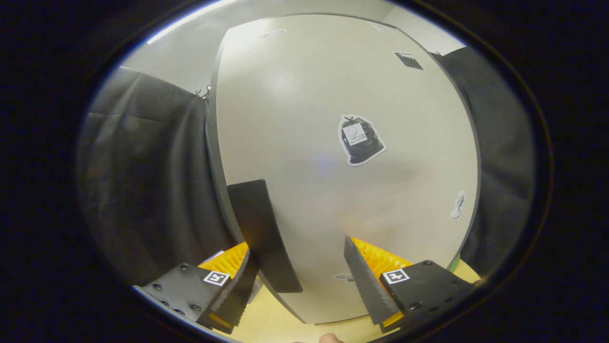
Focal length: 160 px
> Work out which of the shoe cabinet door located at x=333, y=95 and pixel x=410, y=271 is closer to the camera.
Pixel x=410, y=271.
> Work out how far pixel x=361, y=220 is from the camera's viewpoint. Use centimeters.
15.4 cm.
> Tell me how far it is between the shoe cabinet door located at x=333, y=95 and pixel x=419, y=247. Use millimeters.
247 mm.
